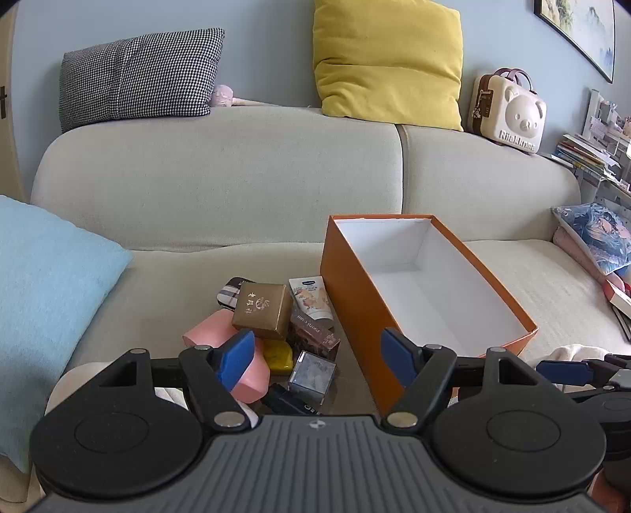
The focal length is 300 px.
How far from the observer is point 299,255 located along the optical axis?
23.13 inches

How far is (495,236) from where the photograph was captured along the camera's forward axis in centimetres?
76.6

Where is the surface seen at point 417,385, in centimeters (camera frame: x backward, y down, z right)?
(-7.6, 3.4, 2.7)

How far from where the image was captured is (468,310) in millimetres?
449

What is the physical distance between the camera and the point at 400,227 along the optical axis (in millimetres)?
505

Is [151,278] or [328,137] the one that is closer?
[151,278]

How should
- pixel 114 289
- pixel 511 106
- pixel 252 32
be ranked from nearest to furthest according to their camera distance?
pixel 114 289, pixel 252 32, pixel 511 106

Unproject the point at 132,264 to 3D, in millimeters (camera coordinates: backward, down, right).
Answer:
(-509, 2, -372)

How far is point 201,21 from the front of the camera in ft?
1.669

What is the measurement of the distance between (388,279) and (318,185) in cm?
24.7

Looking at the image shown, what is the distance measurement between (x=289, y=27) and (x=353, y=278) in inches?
25.19

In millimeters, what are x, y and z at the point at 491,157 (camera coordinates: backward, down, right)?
(-711, -300, 485)

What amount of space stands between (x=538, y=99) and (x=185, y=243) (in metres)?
1.107

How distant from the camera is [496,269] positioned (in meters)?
0.609

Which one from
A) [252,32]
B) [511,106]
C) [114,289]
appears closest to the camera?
[114,289]

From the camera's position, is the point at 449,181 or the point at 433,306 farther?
the point at 449,181

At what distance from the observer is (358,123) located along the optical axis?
24.54 inches

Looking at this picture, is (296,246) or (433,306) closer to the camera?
(433,306)

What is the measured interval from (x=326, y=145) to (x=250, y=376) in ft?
1.604

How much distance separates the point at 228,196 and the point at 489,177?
67.6 cm

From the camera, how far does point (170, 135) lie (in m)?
0.521

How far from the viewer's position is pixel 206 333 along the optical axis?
350mm

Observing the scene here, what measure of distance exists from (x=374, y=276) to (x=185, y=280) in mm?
341
